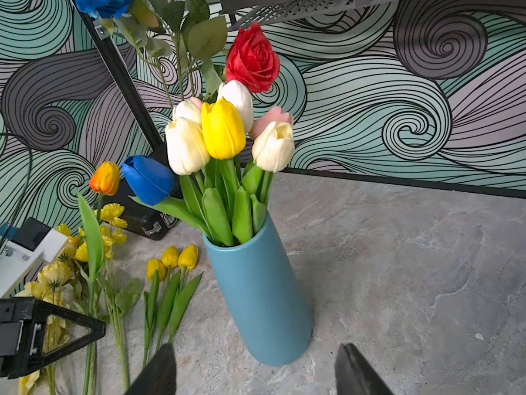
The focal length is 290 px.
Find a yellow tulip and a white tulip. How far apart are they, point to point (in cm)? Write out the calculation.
Yellow tulip: pixel (223, 131), depth: about 22.8 cm
White tulip: pixel (272, 149), depth: about 22.7 cm
Difference across the image: about 4.0 cm
Depth difference = 22.8 - 22.7 = 0.1 cm
Distance = sqrt(difference across the image^2 + depth difference^2) = sqrt(4.0^2 + 0.1^2) = 4.0 cm
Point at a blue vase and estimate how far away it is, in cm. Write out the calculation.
Pixel: (269, 309)
Opposite edges: (228, 307), (296, 278)
Apparent span = sqrt((296 - 228)^2 + (307 - 278)^2) = 74 px
True span: about 8.5 cm
Distance = focal length * true span / apparent span = 290 * 8.5 / 74 = 33.3 cm
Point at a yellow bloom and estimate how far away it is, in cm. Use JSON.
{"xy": [188, 258], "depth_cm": 56.5}
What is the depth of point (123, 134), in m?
0.82
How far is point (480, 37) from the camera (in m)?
0.43
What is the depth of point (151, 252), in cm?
64.3
